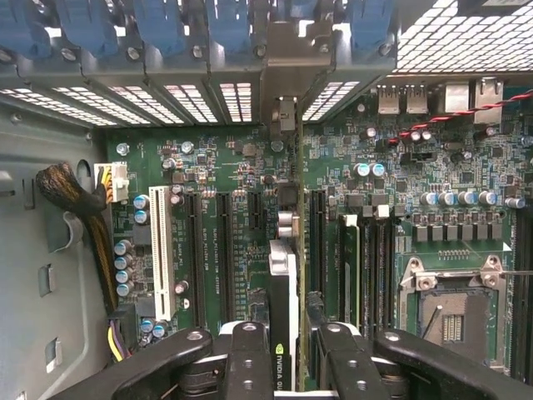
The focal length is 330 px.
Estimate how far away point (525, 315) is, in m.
0.229
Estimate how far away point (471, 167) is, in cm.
22.1
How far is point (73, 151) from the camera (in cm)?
18.6
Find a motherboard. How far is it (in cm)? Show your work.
Location: (410, 232)
Edges: (112, 209), (514, 239)
Size in the image = √((514 − 112)² + (239 − 209)²) = 403 px
True size ≈ 27.5 cm
Depth = focal length × true size / size in the image = 330 × 27.5 / 403 = 22.5 cm
